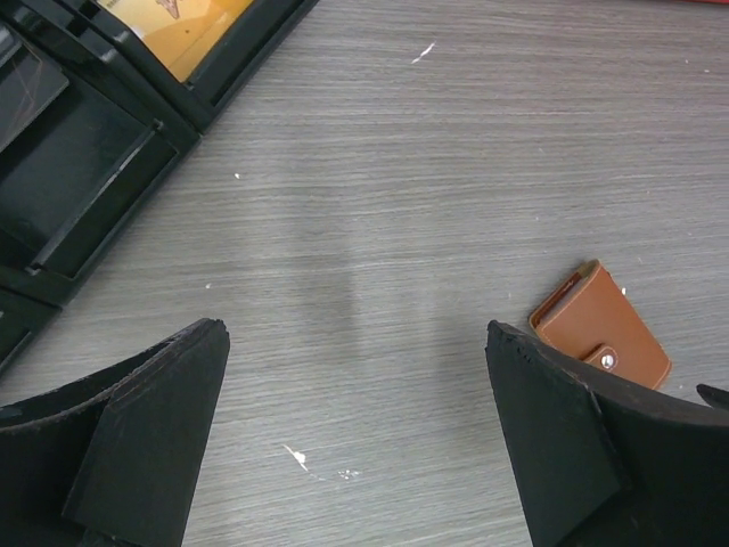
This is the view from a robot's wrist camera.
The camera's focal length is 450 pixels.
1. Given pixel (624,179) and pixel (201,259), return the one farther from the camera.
pixel (624,179)
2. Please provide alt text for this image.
A robot gripper above a grey wood-grain surface with a brown case and a black container.
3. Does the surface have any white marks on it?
Yes, it has several white marks.
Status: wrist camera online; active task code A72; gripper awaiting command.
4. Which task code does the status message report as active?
The active task code is A72.
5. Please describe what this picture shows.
The picture shows a grey wood-grain surface viewed between two dark gripper fingers, with a small brown snap-fastened case on the right and a black compartmented container at the upper left.
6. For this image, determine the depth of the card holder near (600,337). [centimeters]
32.3
